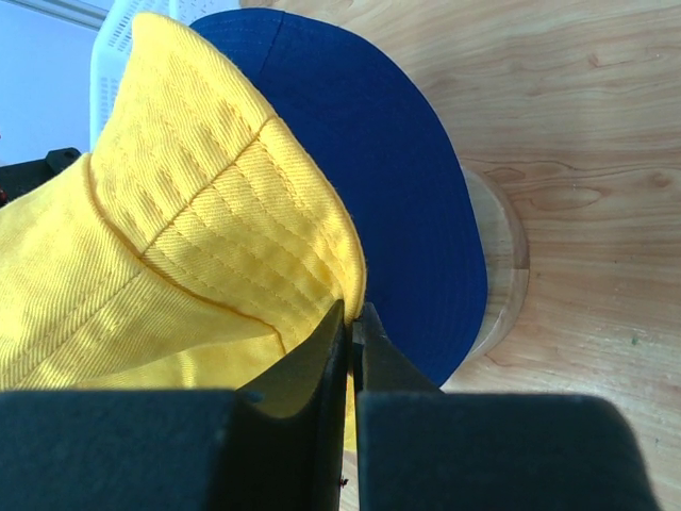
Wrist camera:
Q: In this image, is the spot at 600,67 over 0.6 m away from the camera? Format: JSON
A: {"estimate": false}
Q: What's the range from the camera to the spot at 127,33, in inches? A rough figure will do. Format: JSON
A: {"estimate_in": 28}
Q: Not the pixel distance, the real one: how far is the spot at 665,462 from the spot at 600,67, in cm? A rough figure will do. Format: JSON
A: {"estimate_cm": 22}
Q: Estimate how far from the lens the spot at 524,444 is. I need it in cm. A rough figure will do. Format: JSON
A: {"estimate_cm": 3}
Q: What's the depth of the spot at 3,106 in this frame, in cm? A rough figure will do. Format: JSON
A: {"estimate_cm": 76}
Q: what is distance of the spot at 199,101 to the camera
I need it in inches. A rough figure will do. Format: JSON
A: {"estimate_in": 5}
